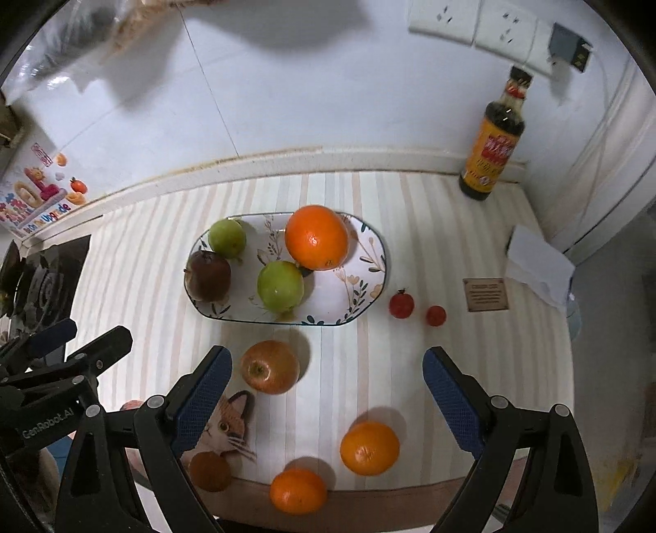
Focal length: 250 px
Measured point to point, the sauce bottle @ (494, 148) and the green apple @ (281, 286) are 344 mm apart.
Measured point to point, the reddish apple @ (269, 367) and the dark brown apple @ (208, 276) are 131 mm apart.
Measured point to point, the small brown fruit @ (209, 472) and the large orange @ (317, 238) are 302 mm apart.
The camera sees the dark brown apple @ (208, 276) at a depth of 279 mm.
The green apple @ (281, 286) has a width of 56 mm.
